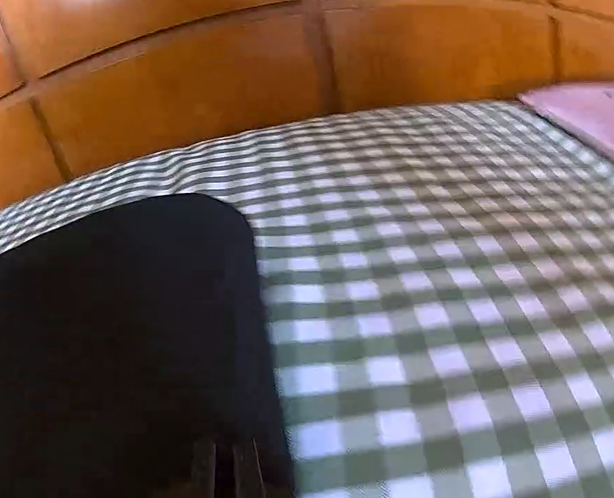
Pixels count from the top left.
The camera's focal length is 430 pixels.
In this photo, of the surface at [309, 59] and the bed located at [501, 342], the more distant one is the surface at [309, 59].
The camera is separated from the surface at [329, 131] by 48 centimeters.
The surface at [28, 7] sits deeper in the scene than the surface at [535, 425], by 26 centimeters.
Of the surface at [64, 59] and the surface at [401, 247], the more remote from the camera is the surface at [64, 59].
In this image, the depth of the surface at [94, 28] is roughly 46 centimeters.
